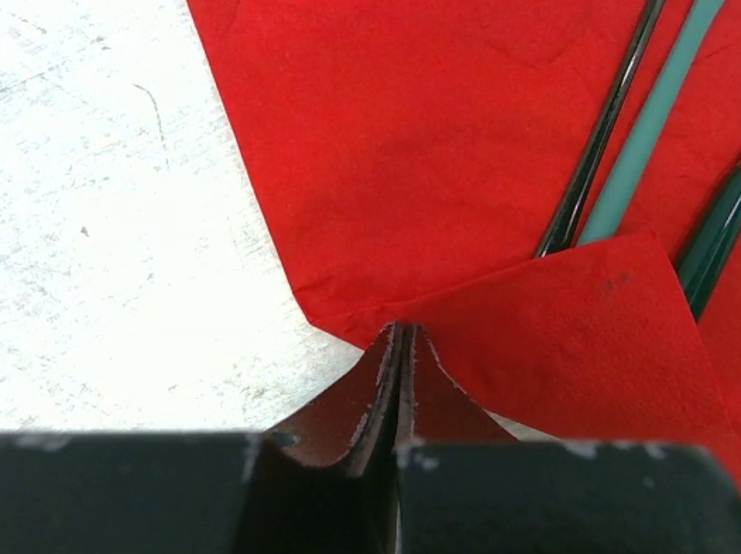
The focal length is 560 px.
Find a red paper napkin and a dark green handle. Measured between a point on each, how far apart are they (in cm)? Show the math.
Red paper napkin: at (412, 78), depth ≈ 15.6 cm
Dark green handle: at (705, 257), depth ≈ 15.4 cm
Gap in the image plane ≈ 9.6 cm
Depth gap = 15.6 - 15.4 = 0.2 cm
Distance = sqrt(gap in the image plane^2 + depth gap^2) = sqrt(9.6^2 + 0.2^2) = 9.6 cm
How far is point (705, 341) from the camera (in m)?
0.157
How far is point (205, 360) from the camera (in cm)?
15.1
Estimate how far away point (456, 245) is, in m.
0.154
